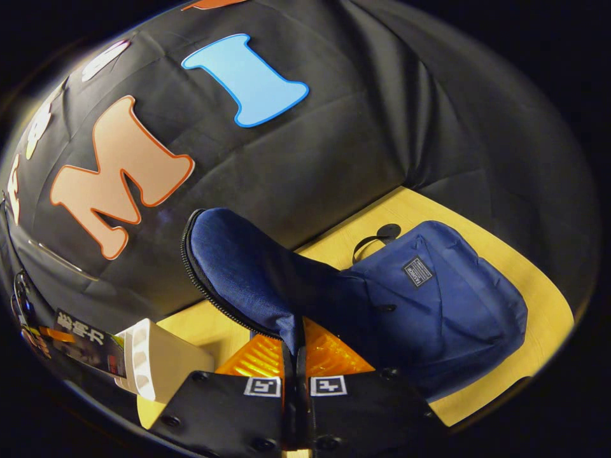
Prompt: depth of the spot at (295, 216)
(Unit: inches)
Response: 6.0

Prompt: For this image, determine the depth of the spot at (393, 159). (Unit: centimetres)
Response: 15.2

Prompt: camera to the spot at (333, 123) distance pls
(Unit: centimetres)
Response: 12.5

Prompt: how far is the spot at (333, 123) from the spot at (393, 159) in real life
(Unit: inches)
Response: 2.5

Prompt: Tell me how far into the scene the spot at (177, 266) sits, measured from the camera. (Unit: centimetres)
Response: 14.6

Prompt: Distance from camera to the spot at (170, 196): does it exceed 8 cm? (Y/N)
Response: Y.

